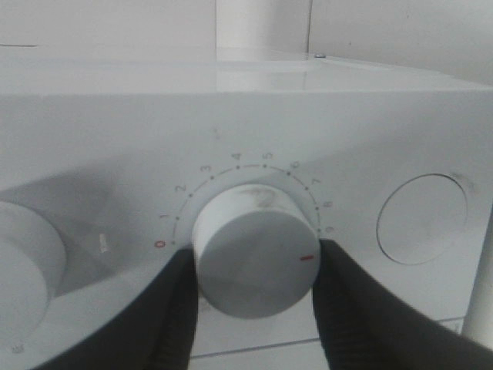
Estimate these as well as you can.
Query: The distance from the gripper fingertips to the flat circular button is what? Report lengths in inches.
Result: 2.4 inches.
